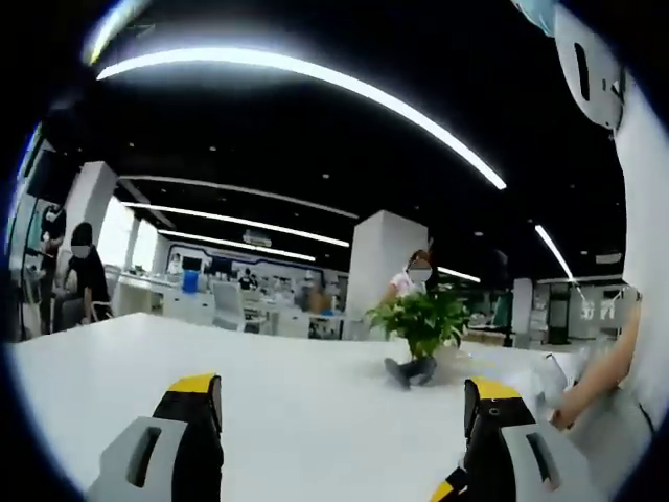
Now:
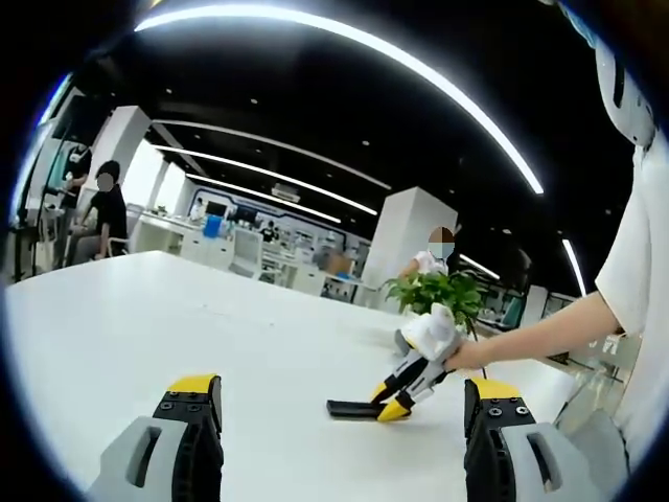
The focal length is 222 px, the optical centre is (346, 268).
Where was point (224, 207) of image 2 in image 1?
[199, 261]
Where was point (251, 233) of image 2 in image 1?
[229, 284]
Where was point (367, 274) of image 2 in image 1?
[350, 307]
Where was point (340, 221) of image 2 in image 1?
[314, 258]
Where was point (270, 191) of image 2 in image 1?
[242, 239]
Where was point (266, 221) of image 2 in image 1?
[242, 269]
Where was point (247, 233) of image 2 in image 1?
[225, 285]
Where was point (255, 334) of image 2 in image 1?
[248, 385]
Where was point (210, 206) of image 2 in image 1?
[185, 261]
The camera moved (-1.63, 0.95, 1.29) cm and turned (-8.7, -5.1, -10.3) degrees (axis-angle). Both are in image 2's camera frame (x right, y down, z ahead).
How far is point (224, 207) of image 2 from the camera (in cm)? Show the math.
Match in image 1: (199, 261)
Lens distortion: too large to triangulate
Depth ≈ 446.2 cm
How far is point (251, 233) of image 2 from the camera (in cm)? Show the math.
Match in image 1: (229, 284)
Lens distortion: too large to triangulate
Depth ≈ 196.5 cm
